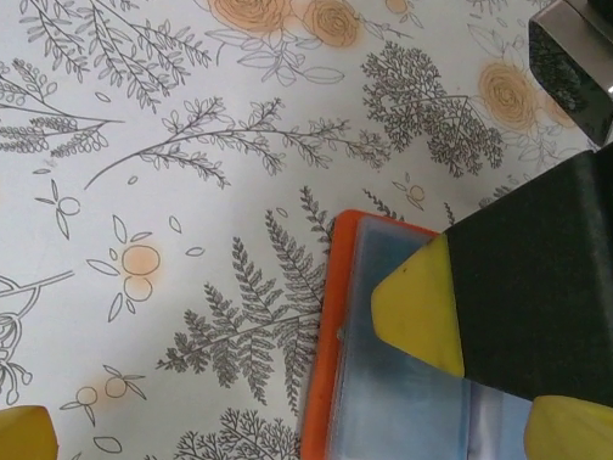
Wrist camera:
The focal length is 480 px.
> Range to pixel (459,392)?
7.3 inches
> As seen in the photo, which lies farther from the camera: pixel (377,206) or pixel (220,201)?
Pixel (377,206)
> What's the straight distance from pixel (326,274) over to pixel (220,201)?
2.0 inches
